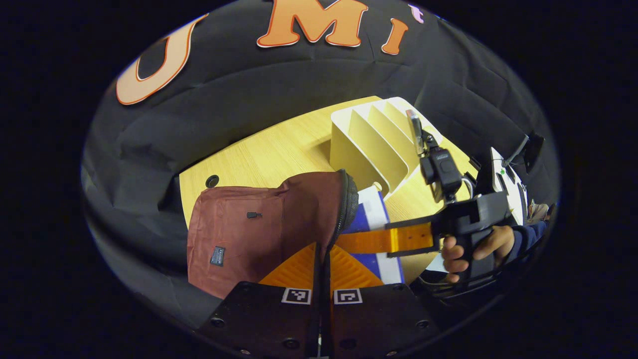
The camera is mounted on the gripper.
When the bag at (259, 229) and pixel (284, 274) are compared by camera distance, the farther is the bag at (259, 229).
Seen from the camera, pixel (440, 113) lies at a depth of 0.692 metres.
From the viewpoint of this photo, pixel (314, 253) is 0.120 metres away.
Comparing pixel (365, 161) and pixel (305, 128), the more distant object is pixel (305, 128).
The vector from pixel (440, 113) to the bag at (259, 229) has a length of 1.148 metres.
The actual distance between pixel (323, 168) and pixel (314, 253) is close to 0.373 metres.
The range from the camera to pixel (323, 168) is 0.475 metres.
